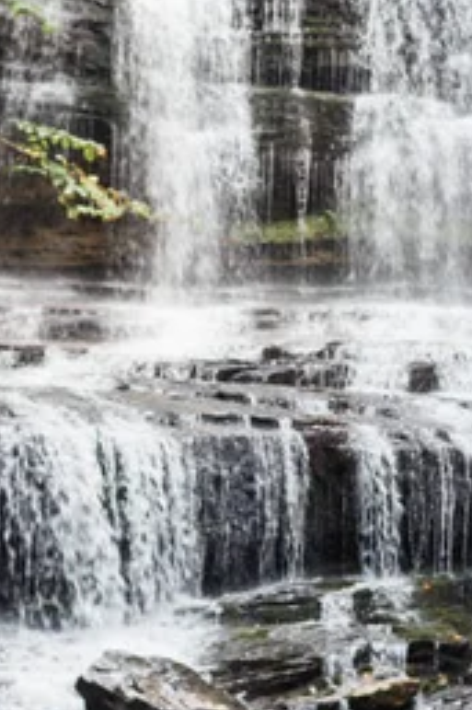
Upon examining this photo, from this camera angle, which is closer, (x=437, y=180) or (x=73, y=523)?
(x=73, y=523)

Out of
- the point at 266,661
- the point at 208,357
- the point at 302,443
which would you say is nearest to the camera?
the point at 266,661

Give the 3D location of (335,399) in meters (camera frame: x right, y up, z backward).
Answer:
(0.68, -0.30, -9.34)

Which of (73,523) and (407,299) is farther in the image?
(407,299)

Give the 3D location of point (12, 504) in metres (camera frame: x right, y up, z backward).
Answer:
(-1.26, -0.83, -7.83)

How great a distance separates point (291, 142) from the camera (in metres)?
14.3

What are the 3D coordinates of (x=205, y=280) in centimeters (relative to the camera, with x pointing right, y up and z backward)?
(-31, 76, -1385)

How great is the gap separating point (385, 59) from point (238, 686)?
9803mm

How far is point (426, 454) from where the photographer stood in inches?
331

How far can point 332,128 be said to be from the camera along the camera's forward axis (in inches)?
567

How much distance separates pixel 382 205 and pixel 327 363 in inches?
170

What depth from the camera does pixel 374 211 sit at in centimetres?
1422

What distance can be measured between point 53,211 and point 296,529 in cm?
633

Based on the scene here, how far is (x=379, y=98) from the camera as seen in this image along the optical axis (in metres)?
14.8

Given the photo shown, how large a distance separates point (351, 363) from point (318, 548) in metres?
2.42

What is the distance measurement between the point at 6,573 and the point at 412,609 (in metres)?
2.27

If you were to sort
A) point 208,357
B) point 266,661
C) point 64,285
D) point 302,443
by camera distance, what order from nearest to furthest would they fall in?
point 266,661, point 302,443, point 208,357, point 64,285

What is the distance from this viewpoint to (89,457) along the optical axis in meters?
8.06

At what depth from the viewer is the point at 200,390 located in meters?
9.44

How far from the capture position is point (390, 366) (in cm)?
1036

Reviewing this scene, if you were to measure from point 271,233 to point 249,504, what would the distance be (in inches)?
248

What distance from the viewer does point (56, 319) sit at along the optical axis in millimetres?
11772
